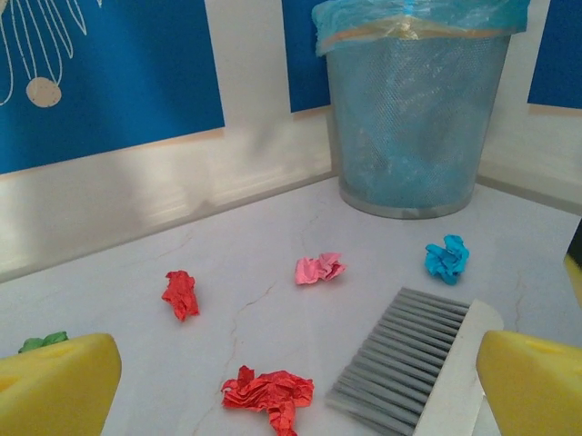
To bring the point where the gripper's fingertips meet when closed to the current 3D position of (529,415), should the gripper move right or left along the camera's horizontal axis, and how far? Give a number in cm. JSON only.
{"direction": "right", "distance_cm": 5.0}

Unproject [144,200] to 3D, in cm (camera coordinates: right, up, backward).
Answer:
(-22.9, 2.7, -55.4)

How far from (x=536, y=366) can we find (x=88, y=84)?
0.542 m

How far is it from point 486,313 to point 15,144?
0.575 metres

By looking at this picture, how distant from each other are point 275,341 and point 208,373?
66 mm

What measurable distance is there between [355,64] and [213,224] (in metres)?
0.305

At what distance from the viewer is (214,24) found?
20.25 inches

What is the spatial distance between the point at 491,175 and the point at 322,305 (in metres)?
0.456

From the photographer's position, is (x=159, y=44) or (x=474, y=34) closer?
(x=474, y=34)

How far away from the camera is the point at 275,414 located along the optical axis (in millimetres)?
255

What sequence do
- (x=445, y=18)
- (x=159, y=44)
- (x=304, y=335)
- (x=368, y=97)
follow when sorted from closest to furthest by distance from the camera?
(x=304, y=335) → (x=445, y=18) → (x=368, y=97) → (x=159, y=44)

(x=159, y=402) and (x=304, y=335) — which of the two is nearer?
(x=159, y=402)

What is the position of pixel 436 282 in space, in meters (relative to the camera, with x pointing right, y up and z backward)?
(0.158, -0.071, -0.390)

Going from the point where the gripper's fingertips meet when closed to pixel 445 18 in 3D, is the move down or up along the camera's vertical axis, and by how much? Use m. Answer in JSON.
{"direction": "up", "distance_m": 0.243}

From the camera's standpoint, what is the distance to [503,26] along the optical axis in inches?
15.34

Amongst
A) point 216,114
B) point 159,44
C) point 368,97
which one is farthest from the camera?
point 216,114

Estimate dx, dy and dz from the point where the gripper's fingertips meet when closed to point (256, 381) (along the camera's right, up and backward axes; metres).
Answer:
(-0.028, -0.090, -0.178)

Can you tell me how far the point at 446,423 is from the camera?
0.253 metres

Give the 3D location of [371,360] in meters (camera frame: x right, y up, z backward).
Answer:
(0.069, -0.123, -0.306)

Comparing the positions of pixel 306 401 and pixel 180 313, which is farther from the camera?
pixel 180 313

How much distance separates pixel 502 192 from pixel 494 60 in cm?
23.1

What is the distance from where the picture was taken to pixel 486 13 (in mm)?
375

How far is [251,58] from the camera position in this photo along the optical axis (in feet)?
1.835

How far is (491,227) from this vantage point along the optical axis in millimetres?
479

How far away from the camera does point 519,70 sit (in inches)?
21.79

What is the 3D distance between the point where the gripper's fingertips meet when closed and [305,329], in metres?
0.262

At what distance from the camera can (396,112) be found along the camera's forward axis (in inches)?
17.25
